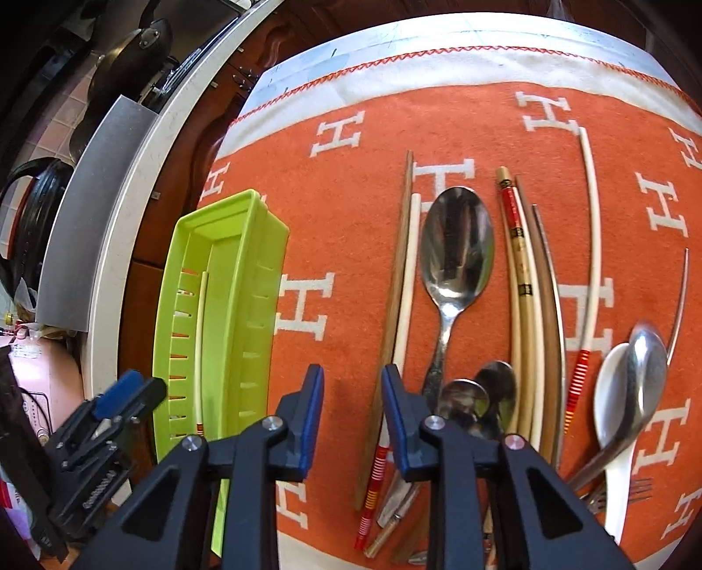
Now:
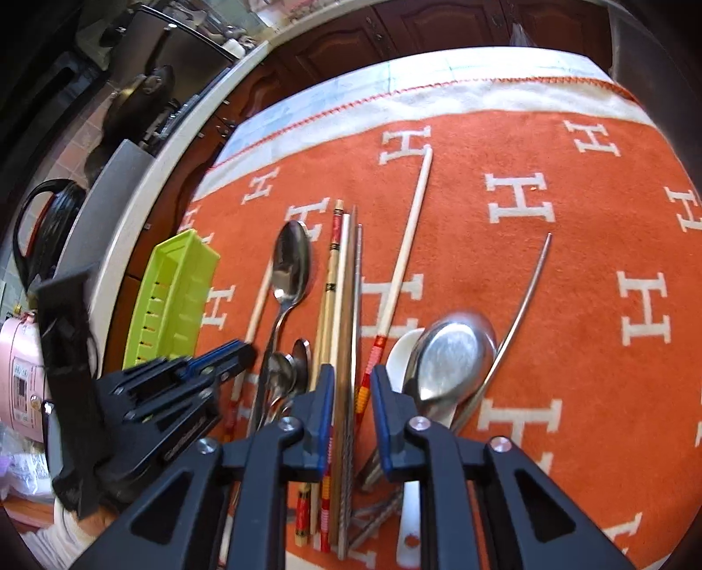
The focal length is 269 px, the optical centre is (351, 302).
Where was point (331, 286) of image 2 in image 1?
[529, 287]
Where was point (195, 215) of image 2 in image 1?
[224, 175]
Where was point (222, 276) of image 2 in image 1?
[301, 259]
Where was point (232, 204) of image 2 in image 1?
[292, 158]
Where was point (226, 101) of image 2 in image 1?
[240, 48]
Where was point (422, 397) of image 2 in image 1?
[640, 416]
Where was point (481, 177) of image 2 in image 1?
[633, 175]
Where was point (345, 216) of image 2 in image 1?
[514, 190]
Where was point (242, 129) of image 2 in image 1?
[268, 77]
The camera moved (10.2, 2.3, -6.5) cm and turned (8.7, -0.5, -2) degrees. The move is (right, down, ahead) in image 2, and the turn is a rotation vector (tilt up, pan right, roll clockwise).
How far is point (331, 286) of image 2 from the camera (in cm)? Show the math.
Same point in image 1: (529, 287)
Lens distortion: too large to triangulate
Depth by eye ≈ 17.9 cm
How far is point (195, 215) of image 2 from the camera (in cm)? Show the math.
Same point in image 1: (224, 175)
Lens distortion: too large to triangulate
Depth by eye ≈ 35.5 cm
